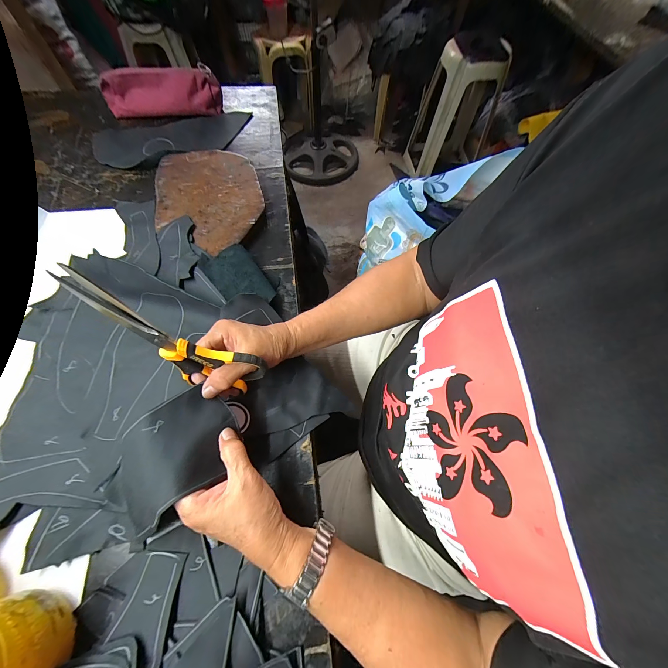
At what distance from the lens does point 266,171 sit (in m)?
0.54

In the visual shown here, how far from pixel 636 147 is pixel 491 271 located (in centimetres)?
8.8

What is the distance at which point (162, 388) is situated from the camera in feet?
1.11

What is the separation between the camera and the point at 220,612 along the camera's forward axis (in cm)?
25.1

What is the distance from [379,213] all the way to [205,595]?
0.60 metres

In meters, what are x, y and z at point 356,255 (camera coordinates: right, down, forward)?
(0.112, -0.390, 1.402)

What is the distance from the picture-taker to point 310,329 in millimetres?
341

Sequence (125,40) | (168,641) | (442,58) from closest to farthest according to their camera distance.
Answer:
1. (168,641)
2. (442,58)
3. (125,40)

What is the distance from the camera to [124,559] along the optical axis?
27.7cm

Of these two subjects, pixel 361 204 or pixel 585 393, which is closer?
pixel 585 393

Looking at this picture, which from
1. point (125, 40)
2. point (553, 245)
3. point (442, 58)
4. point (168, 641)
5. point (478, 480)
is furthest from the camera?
point (125, 40)

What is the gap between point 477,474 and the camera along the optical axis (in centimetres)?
19.3

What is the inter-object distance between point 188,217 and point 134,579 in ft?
1.52

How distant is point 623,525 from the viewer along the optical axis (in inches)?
5.19

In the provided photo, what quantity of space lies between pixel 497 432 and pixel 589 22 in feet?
4.03

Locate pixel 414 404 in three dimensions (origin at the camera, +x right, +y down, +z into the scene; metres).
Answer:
(0.073, 0.064, 0.254)

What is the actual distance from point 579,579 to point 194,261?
48.0 centimetres

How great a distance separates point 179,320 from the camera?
0.38 meters

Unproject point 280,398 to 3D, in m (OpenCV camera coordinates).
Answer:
(-0.066, 0.080, 0.349)

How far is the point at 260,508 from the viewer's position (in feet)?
0.80

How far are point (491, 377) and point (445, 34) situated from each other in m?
1.64

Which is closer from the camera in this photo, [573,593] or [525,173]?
[573,593]

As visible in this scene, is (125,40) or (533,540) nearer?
(533,540)
